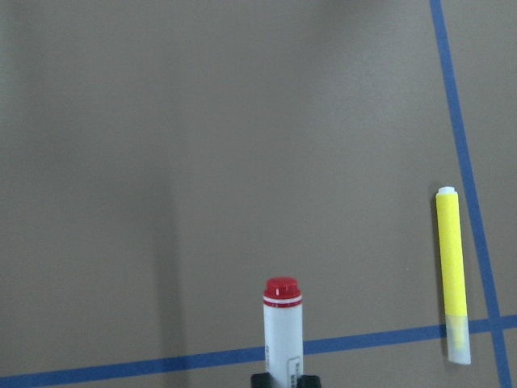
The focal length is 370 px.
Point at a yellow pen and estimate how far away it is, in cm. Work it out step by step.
Location: (447, 206)
Edge pixels: (446, 186), (460, 363)
Span in pixels = √((460 - 446)² + (363 - 186)²) = 178 px
Actual span ≈ 13.9 cm
Distance = focal length × actual span / span in pixels = 370 × 13.9 / 178 = 28.9 cm
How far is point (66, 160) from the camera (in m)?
0.290
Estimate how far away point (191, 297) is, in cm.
28.2
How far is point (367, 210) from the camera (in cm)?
30.8
